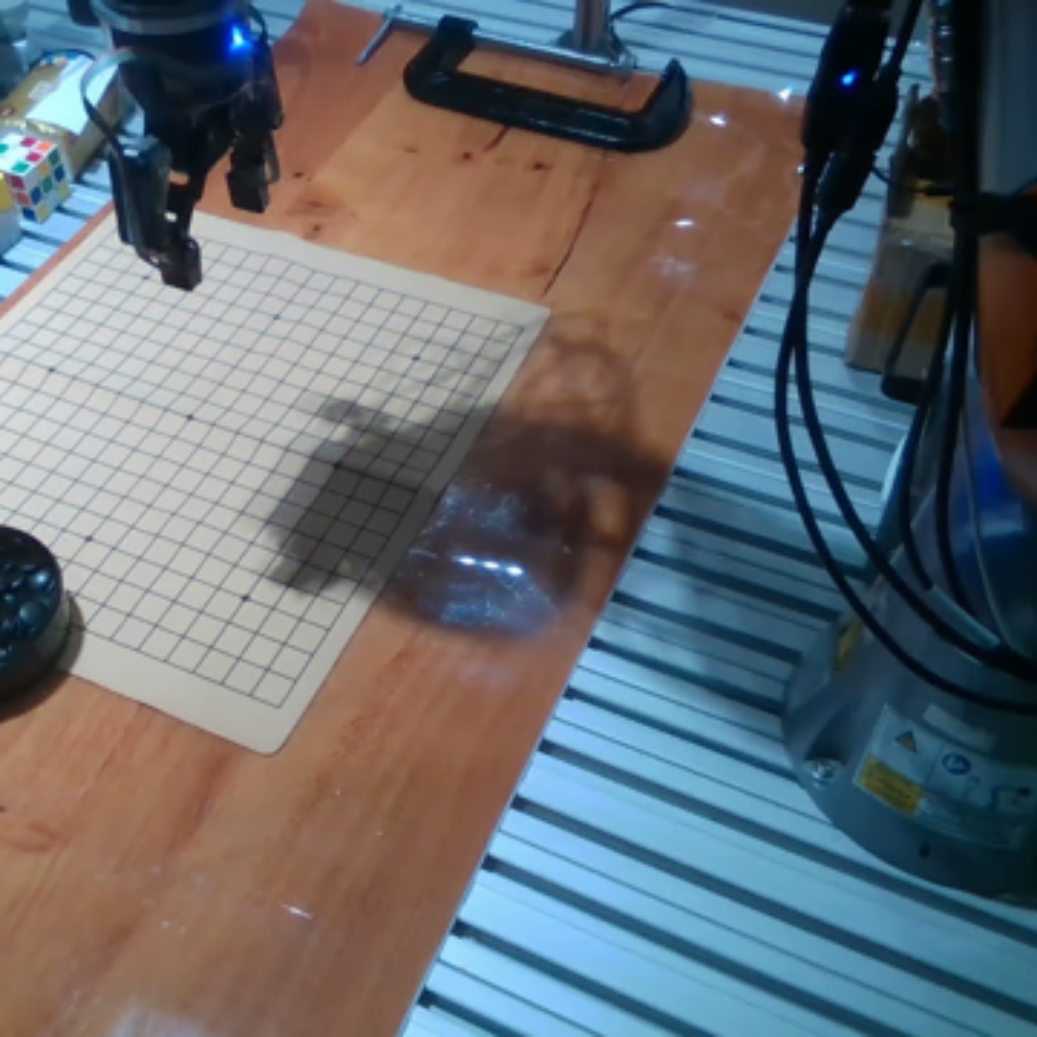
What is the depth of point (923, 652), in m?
0.690
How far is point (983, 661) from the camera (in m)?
0.666
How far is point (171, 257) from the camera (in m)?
0.790
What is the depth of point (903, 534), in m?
0.707
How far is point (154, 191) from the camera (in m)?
0.743
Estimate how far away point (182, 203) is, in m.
0.772
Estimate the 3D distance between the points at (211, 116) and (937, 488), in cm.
45.6
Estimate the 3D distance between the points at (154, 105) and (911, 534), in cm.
47.3
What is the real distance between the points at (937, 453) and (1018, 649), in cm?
11.3
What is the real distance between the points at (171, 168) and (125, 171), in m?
0.044
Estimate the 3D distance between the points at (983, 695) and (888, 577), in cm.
7.6
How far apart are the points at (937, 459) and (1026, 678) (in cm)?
12.2
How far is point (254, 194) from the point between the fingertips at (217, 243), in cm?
4.4
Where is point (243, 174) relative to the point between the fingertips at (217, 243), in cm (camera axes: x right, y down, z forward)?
1.6, -4.6, 0.7
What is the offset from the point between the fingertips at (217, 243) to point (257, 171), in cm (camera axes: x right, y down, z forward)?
2.6, -4.6, 0.0
